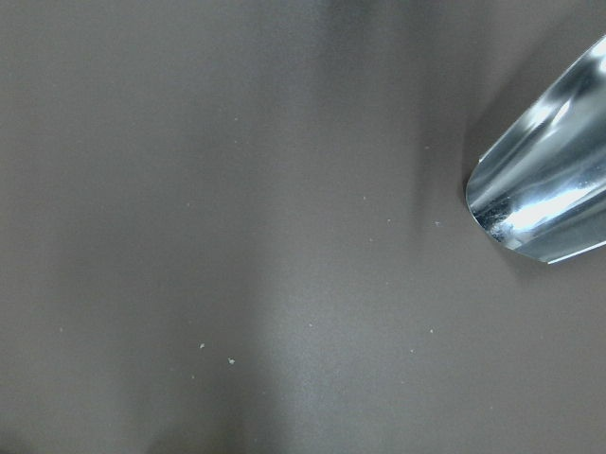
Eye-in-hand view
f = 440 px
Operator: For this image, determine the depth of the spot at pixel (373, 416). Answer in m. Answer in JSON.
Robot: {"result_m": 0.263}
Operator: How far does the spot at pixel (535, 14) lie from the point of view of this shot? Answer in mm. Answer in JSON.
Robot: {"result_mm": 230}
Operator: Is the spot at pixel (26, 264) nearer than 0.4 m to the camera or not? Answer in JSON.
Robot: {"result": true}
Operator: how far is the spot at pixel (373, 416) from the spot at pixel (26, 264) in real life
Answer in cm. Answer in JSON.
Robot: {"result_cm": 22.3}
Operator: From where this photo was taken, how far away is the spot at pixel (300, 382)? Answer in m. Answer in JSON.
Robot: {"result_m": 0.261}
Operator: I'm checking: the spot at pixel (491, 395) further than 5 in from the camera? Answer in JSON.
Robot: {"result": true}
